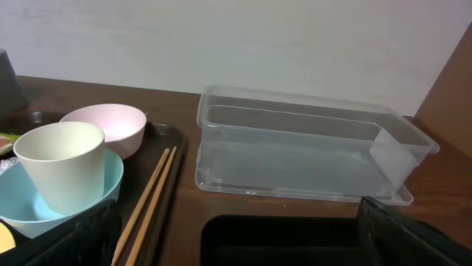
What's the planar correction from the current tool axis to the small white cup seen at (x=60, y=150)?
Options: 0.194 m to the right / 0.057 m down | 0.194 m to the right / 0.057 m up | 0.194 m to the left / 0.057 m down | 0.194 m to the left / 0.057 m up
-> 0.194 m to the left / 0.057 m down
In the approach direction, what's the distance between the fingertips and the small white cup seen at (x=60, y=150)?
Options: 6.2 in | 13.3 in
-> 6.2 in
